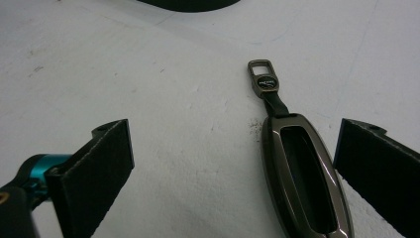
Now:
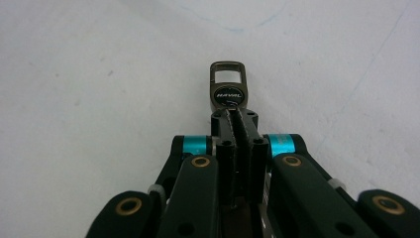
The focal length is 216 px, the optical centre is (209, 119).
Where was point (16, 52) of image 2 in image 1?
[80, 61]
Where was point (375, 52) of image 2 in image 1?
[357, 51]
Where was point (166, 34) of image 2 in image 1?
[205, 47]
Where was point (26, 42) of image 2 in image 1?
[89, 55]
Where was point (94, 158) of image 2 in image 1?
[151, 127]
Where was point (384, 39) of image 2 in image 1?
[360, 45]
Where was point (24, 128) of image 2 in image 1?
[85, 110]
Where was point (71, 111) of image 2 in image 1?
[129, 96]
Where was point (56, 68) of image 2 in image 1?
[115, 70]
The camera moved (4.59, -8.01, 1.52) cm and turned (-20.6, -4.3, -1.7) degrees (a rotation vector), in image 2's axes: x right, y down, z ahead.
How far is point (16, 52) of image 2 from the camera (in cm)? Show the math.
Same point in image 1: (80, 61)
Lens distortion: small
Corrected for the turn = (80, 61) rotated by (20.6, 4.3, 1.7) degrees = (83, -35)
Parallax in y = -35 − 52 = -87 px
Pixels from centre = -35 − 119 = -154 px
Depth = (focal length × move down − pixels from centre × move ahead) / parallax = (216 × (-8.01) − (-154) × 1.52) / (-87) = (-1730.16 − (-234.08)) / (-87) = -1496.08 / (-87) = 17.2 cm
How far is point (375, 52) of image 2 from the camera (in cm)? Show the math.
Same point in image 1: (357, 51)
Lens distortion: small
Corrected for the turn = (357, 51) rotated by (20.6, 4.3, 1.7) degrees = (422, -53)
Parallax in y = -53 − 52 = -105 px
Pixels from centre = -53 − 119 = -172 px
Depth = (focal length × move down − pixels from centre × move ahead) / parallax = (216 × (-8.01) − (-172) × 1.52) / (-105) = (-1730.16 − (-261.44)) / (-105) = -1468.72 / (-105) = 14.0 cm
